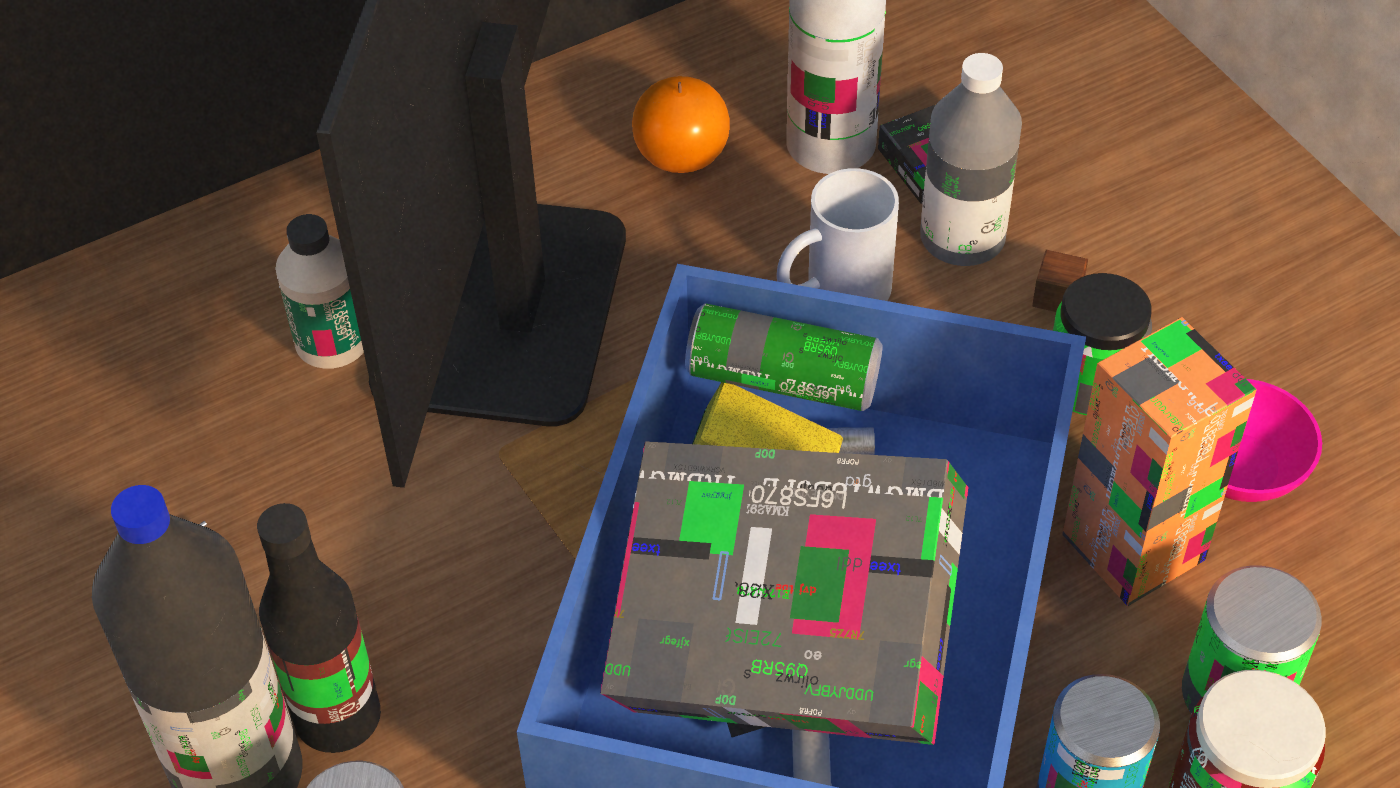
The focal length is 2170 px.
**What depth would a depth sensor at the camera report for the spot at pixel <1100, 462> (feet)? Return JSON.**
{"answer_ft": 4.9}

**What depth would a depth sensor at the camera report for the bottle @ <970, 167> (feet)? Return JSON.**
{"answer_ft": 5.4}

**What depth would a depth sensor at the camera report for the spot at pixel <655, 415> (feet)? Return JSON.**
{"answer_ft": 5.1}

